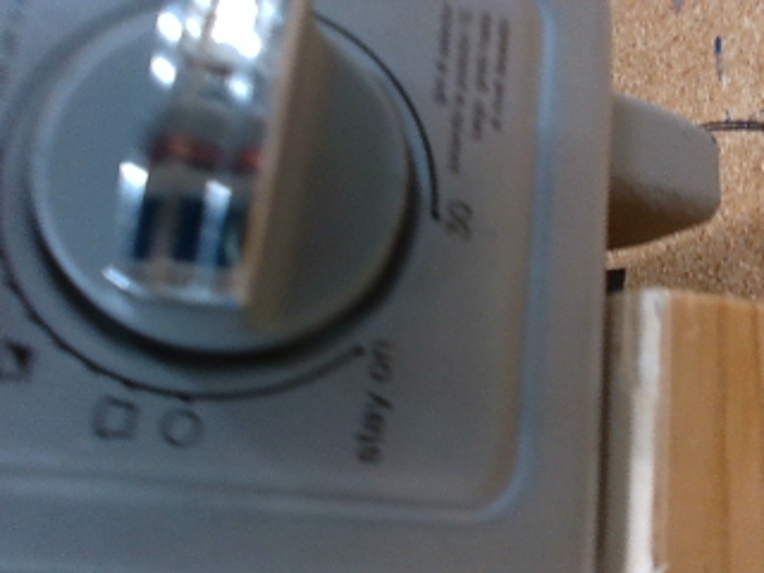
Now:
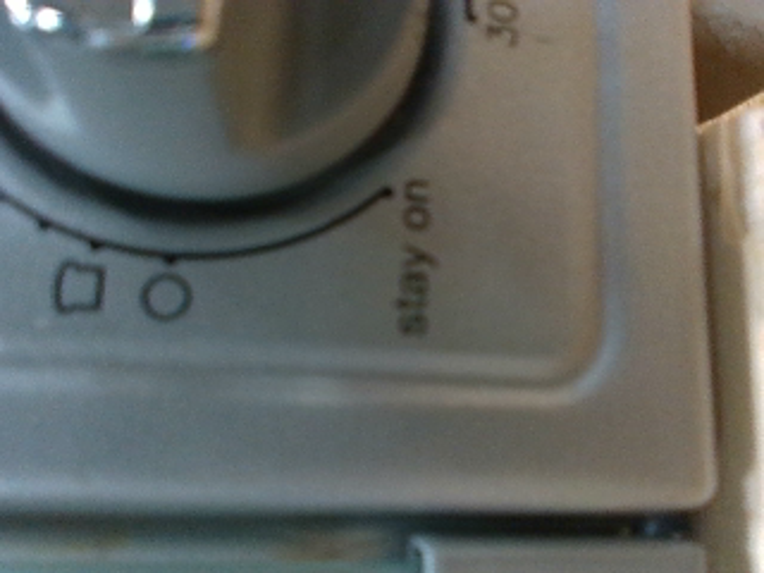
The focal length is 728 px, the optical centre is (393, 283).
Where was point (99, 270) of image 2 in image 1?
[132, 406]
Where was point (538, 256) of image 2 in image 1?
[470, 404]
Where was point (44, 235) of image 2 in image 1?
[93, 376]
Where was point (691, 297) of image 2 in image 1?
[586, 439]
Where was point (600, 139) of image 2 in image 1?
[527, 311]
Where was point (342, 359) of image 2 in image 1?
[312, 481]
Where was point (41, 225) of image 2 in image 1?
[92, 369]
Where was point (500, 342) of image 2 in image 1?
[434, 472]
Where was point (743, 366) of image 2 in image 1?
[622, 494]
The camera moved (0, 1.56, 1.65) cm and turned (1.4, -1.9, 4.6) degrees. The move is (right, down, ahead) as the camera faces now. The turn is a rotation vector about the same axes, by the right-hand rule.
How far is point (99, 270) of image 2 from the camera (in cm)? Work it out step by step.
In image 1: (132, 406)
Lens distortion: small
Corrected for the turn = (132, 406) rotated by (-1.4, 1.9, -4.6) degrees = (169, 442)
Parallax in y = 442 - 270 = 172 px
Pixels from centre = 442 - 283 = 159 px
Depth = (focal length · move down - pixels from centre · move ahead) / parallax = (728 · 1.56 - 159 · 1.65) / 172 = (1135.68 - 262.35) / 172 = 873.33 / 172 = 5.1 cm
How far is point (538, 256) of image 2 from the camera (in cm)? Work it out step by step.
In image 1: (470, 404)
Lens distortion: small
Corrected for the turn = (470, 404) rotated by (-1.4, 1.9, -4.6) degrees = (505, 415)
Parallax in y = 415 - 256 = 159 px
Pixels from centre = 415 - 283 = 132 px
Depth = (focal length · move down - pixels from centre · move ahead) / parallax = (728 · 1.56 - 132 · 1.65) / 159 = (1135.68 - 217.8) / 159 = 917.88 / 159 = 5.8 cm
